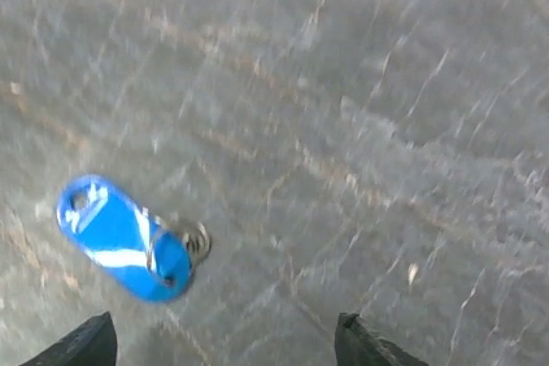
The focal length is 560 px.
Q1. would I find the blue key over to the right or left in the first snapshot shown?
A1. left

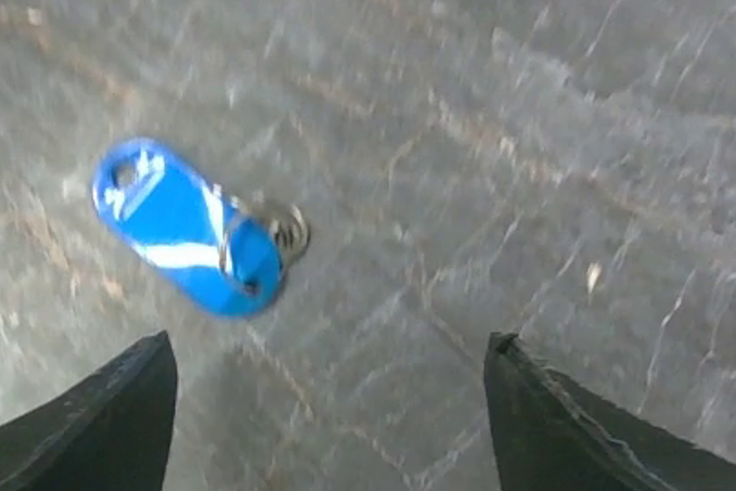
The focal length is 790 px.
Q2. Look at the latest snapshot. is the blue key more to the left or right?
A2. left

